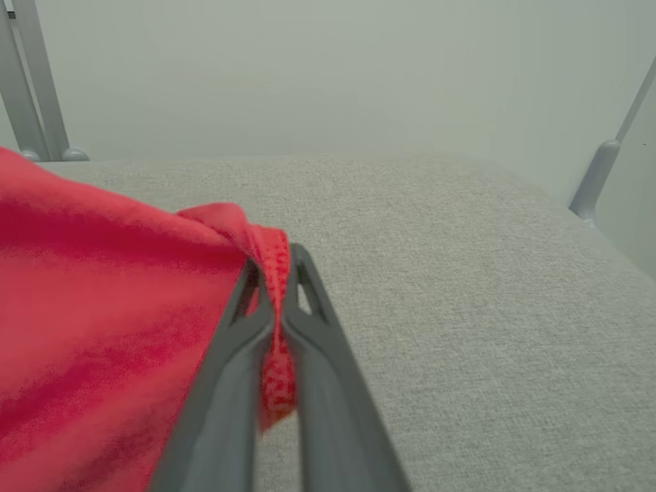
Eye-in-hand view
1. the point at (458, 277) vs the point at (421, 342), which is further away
the point at (458, 277)
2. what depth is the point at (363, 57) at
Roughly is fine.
around 651 millimetres
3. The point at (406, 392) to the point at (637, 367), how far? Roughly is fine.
around 132 millimetres
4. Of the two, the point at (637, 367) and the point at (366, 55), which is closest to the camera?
the point at (637, 367)
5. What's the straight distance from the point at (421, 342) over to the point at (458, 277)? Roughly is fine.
around 67 millimetres
